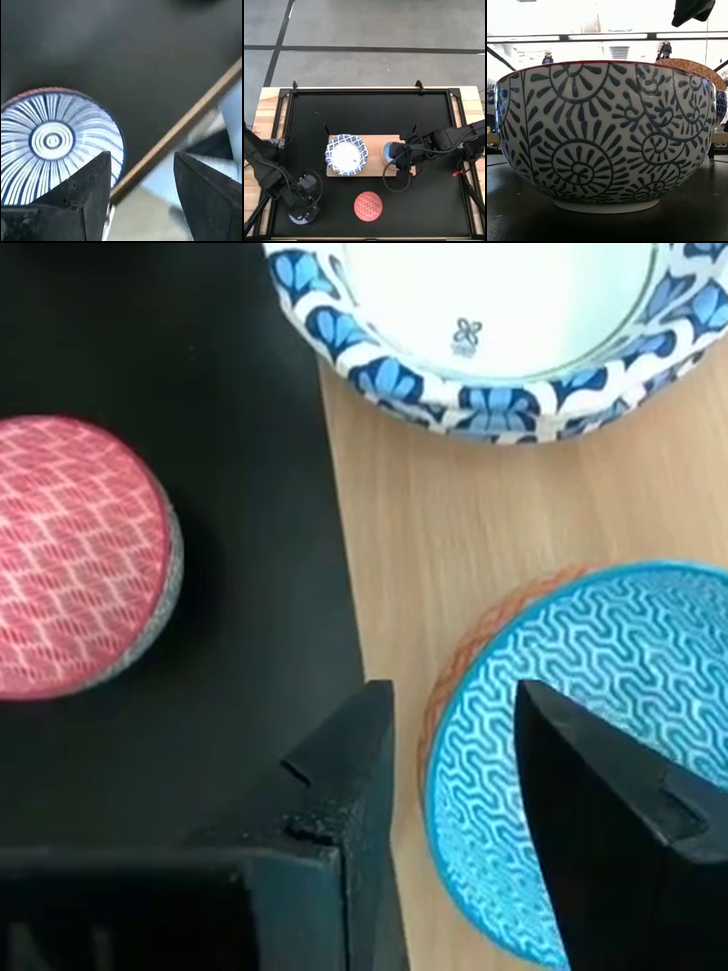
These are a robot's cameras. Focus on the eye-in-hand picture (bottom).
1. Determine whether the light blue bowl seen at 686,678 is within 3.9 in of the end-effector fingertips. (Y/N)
N
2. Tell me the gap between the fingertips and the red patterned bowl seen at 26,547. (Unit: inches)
11.2
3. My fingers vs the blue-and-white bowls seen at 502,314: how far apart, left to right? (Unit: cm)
2.7 right
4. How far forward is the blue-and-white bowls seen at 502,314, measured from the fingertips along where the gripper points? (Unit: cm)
19.5
